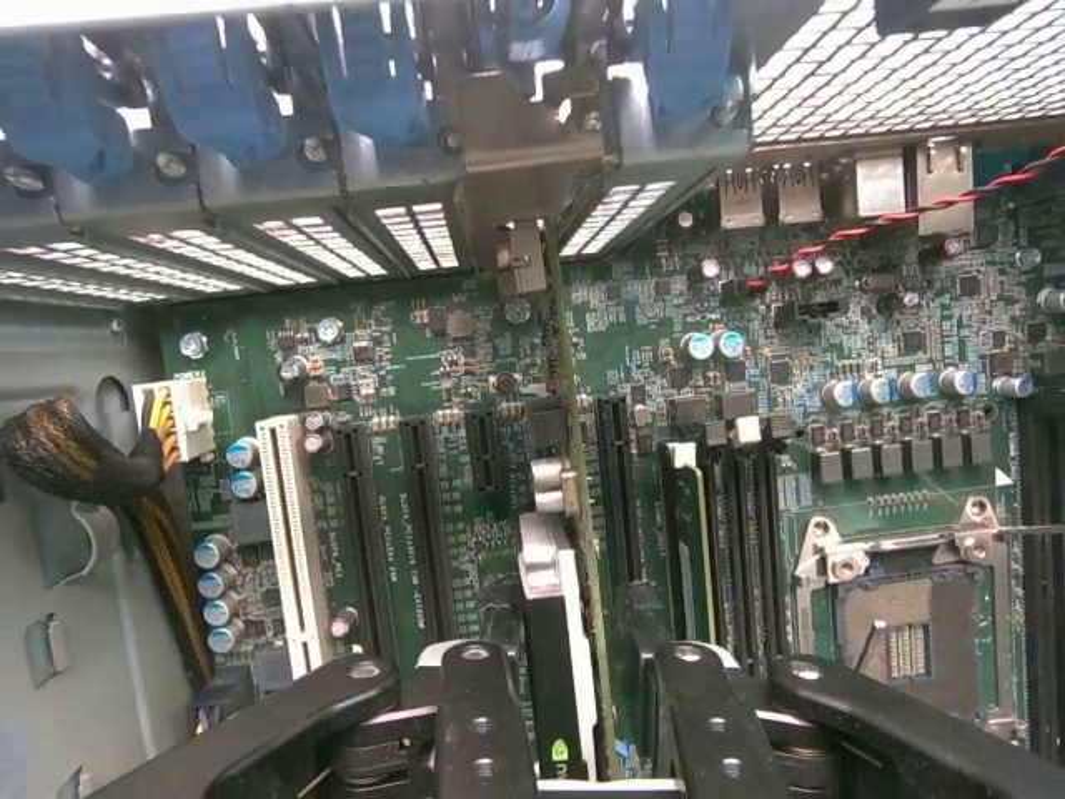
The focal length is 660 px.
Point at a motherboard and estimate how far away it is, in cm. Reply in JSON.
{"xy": [777, 466], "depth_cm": 21.7}
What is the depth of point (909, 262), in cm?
21.4
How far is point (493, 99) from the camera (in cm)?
9.4
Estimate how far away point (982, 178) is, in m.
0.206
